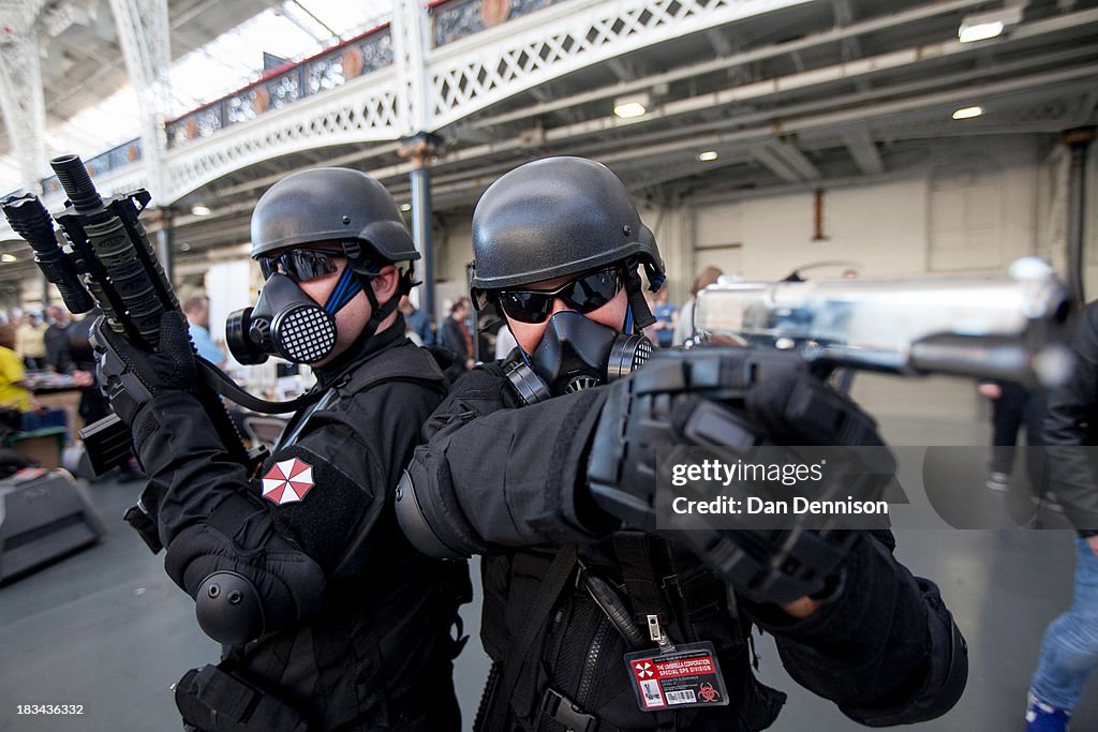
Based on the photo, the length of the id badge located at [678, 677] is estimated at 0.105 m.
Physically, the gas mask located at [577, 358] is about 0.179 m in length.
